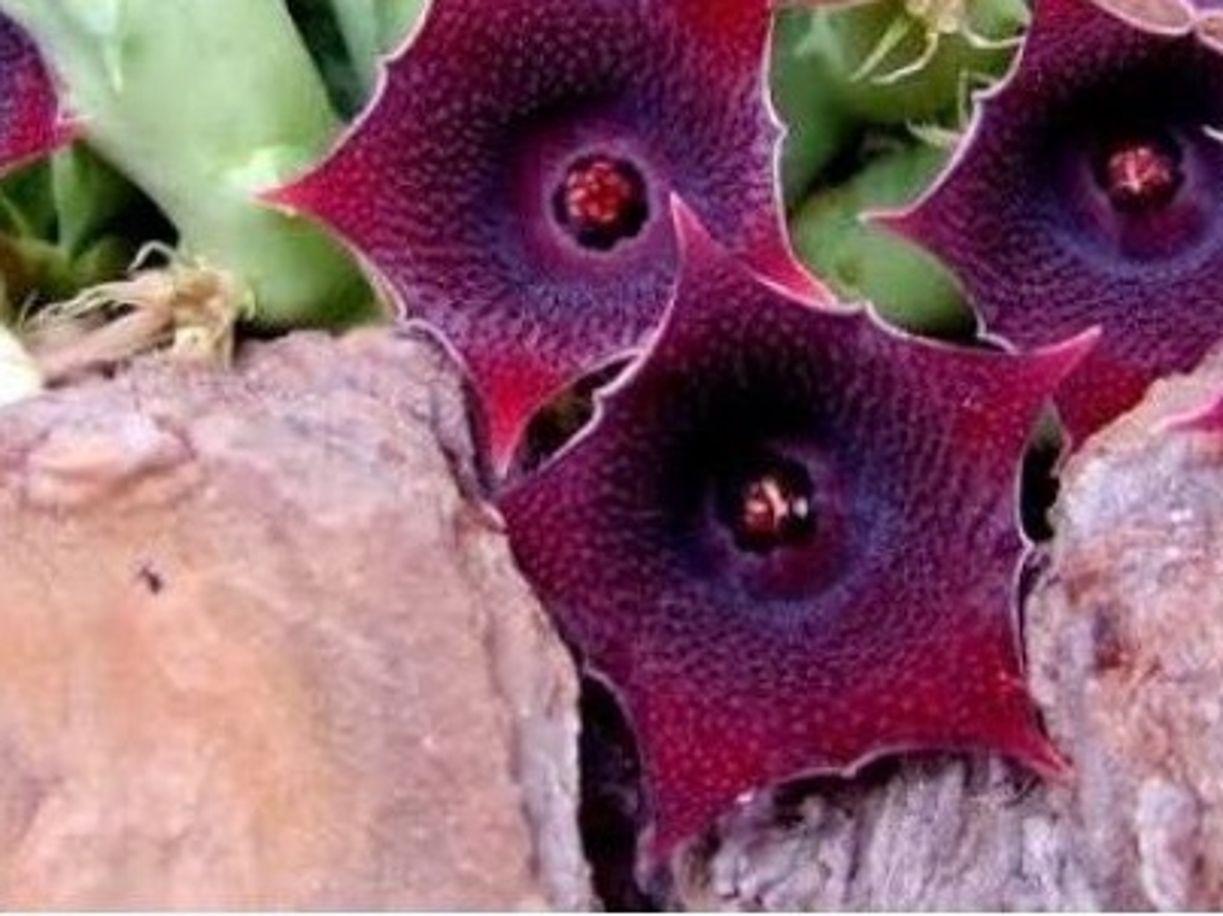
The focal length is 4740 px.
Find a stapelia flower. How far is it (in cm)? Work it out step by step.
Position in the image: (793, 541)
Endpoints: (763, 784), (817, 310)
Size in the image = sqrt((817 - 763)^2 + (784 - 310)^2) = 477 px
Actual size: about 4.0 cm
Distance from the camera = focal length * actual size / size in the image = 4740 * 4.0 / 477 = 39.7 cm
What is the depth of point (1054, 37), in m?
0.404
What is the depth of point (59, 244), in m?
0.441
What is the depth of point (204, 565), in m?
0.387
